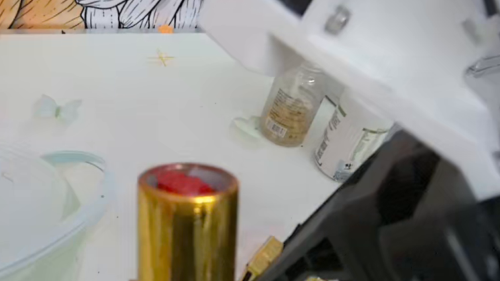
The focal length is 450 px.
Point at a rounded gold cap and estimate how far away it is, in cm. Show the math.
Location: (189, 196)
Edges: (138, 249), (235, 251)
Span in pixels = sqrt((235 - 138)^2 + (251 - 249)^2) = 97 px
True span ≈ 1.6 cm
Distance = focal length * true span / span in pixels = 450 * 1.6 / 97 = 7.4 cm
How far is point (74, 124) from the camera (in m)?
0.428
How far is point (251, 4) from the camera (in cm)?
12.0
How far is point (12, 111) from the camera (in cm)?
42.4
